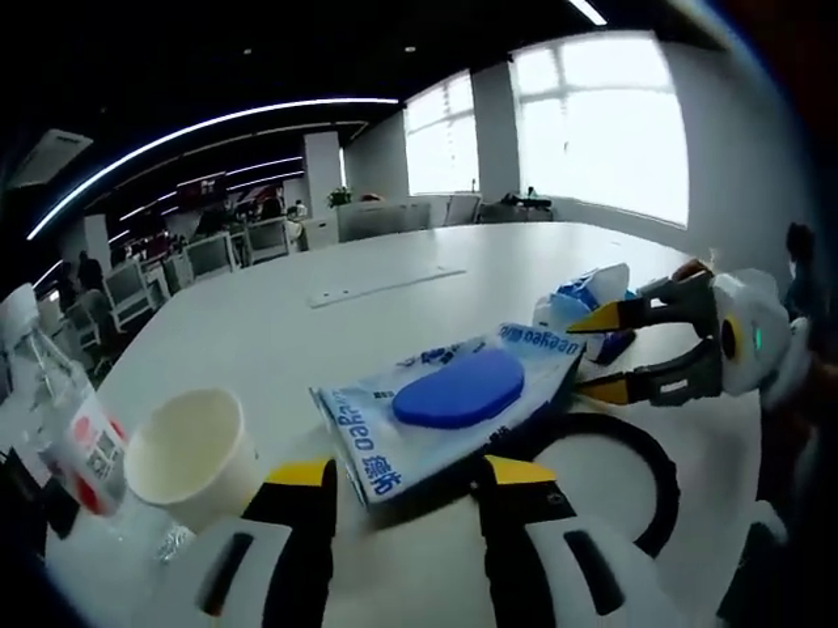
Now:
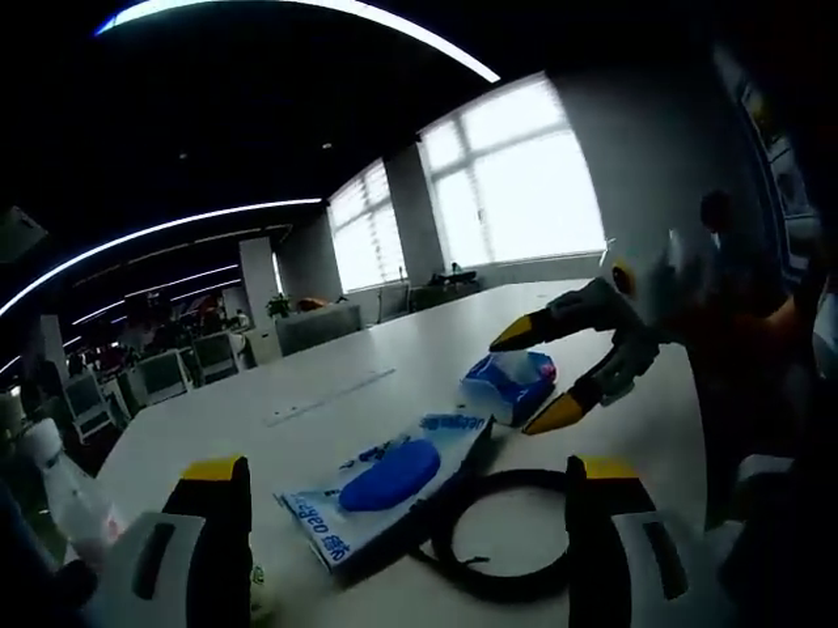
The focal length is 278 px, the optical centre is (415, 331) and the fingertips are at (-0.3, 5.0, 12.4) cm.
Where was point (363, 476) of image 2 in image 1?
[425, 381]
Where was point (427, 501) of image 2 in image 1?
[511, 432]
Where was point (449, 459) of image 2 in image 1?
[535, 383]
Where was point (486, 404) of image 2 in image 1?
[574, 329]
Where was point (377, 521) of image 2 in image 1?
[441, 444]
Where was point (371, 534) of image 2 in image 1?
[432, 464]
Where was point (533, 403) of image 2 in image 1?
[620, 345]
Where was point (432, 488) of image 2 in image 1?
[519, 416]
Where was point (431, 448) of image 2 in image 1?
[515, 363]
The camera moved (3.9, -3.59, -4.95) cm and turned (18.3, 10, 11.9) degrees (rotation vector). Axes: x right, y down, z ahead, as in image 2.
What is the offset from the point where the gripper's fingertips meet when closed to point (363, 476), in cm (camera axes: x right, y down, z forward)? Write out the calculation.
In image 1: (425, 381)
Lens distortion: too large to triangulate
Estimated depth: about 24.2 cm
Right of the camera: about -5.1 cm
Down from the camera: about 14.2 cm
From the fingertips = (right, down, depth) - fingertips = (-5.1, 14.2, 24.2) - (-0.3, 5.0, 12.4) = (-4.8, 9.2, 11.8) cm
Between the fingers? no
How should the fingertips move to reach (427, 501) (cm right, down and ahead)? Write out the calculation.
In image 1: (511, 432)
Lens distortion: too large to triangulate
Estimated depth: about 19.4 cm
Right of the camera: about 1.0 cm
Down from the camera: about 13.7 cm
From the fingertips = (right, down, depth) - fingertips = (1.0, 13.7, 19.4) - (-0.3, 5.0, 12.4) = (1.3, 8.7, 7.0) cm
Between the fingers? no
